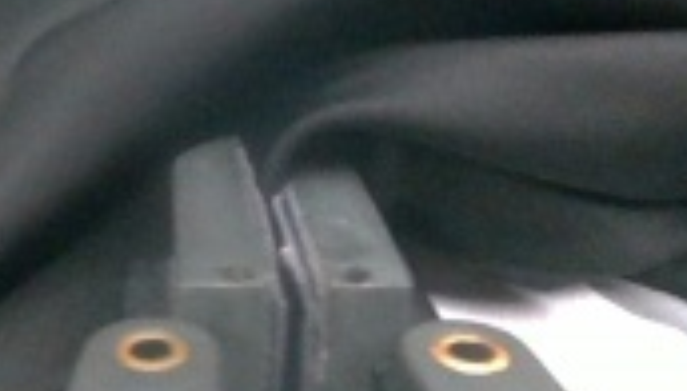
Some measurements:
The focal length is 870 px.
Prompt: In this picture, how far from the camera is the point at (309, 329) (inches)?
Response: Approximately 3.0 in.

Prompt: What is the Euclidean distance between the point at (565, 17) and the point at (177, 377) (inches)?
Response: Roughly 2.9 in in a straight line.

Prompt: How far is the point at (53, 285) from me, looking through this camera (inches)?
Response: 4.0 in.

